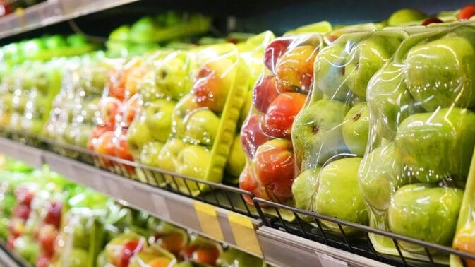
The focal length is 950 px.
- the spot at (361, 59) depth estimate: 0.985 meters
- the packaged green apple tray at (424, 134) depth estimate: 0.851 meters
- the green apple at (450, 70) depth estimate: 0.845 meters
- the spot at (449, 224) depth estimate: 0.841 meters
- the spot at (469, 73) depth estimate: 0.846 meters
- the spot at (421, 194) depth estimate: 0.856 meters
